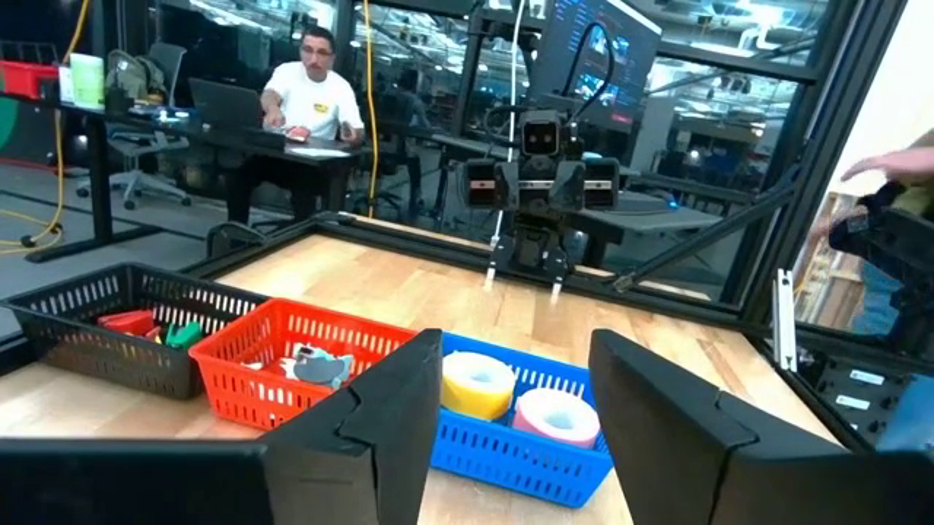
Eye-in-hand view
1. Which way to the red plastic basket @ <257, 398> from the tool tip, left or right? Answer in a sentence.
To center on the red plastic basket @ <257, 398>, the arm must translate left.
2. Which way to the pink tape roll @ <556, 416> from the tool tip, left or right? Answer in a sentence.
To center on the pink tape roll @ <556, 416>, the arm must translate right.
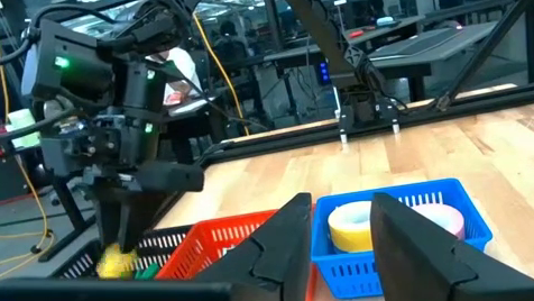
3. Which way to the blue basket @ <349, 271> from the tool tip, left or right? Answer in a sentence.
To center on the blue basket, the arm must translate right.
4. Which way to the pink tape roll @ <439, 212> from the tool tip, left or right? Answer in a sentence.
To center on the pink tape roll @ <439, 212>, the arm must translate right.
